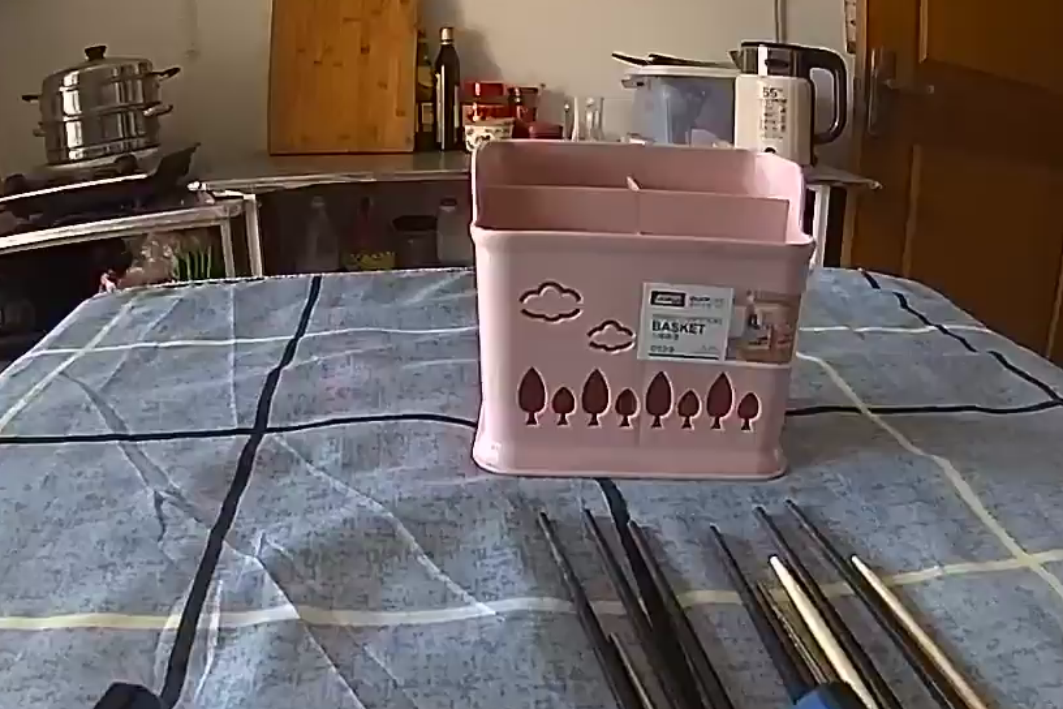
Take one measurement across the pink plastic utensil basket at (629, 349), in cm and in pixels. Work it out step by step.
Real span ≈ 13.7 cm
Edge pixels: (478, 309), (801, 313)
Span in pixels = √((801 - 478)² + (313 - 309)²) = 323 px
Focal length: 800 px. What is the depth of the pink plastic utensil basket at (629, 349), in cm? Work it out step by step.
Depth = focal length · real span / span in pixels = 800 · 13.7 / 323 = 33.9 cm
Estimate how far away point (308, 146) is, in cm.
151.9
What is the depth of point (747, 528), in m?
0.308
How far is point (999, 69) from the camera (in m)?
1.243
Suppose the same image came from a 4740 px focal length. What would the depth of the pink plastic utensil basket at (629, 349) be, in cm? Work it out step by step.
Depth = focal length · real span / span in pixels = 4740 · 13.7 / 323 = 201.0 cm
